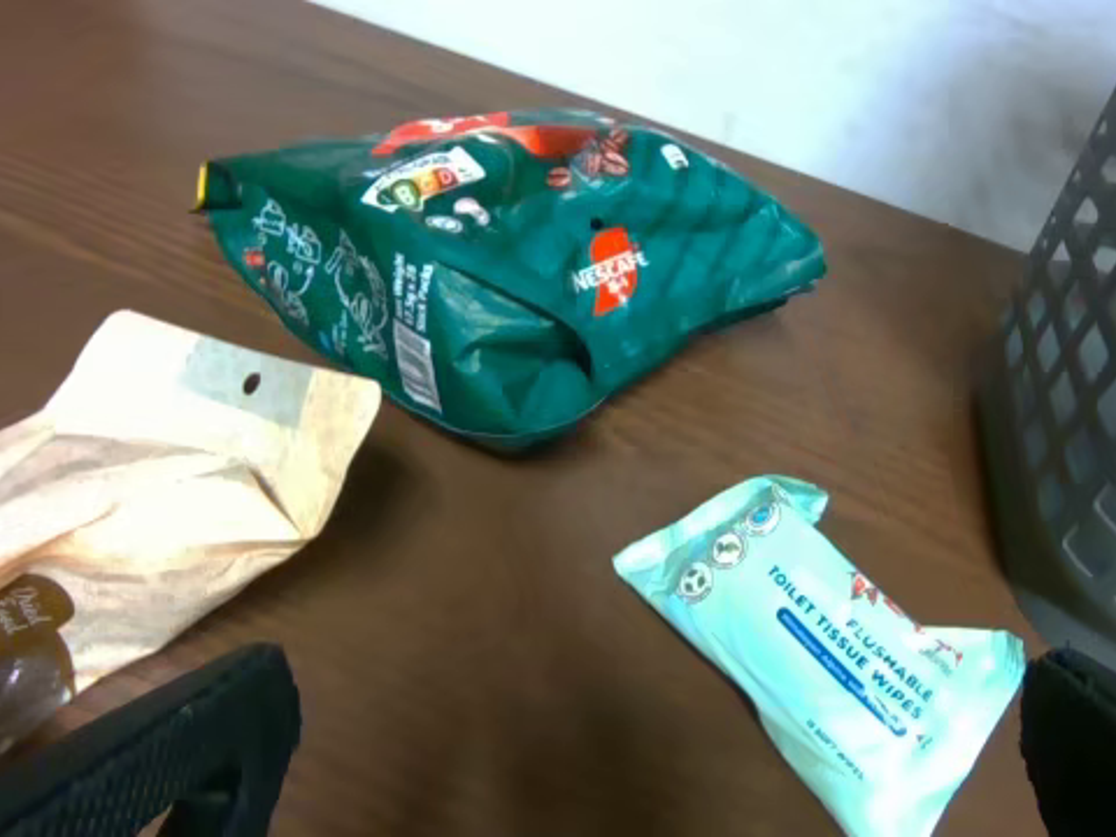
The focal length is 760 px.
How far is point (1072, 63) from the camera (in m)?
0.51
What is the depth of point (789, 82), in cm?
55.7
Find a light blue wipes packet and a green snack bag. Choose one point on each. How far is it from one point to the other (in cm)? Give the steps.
Light blue wipes packet: pixel (880, 694), depth: about 22.0 cm
Green snack bag: pixel (498, 254), depth: about 27.6 cm
Gap across the image: about 18.7 cm
Depth gap = 27.6 - 22.0 = 5.6 cm
Straight-line distance = sqrt(gap across the image^2 + depth gap^2) = sqrt(18.7^2 + 5.6^2) = 19.5 cm
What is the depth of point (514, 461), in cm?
30.4
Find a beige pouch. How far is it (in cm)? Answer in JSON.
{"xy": [96, 524], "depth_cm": 18.9}
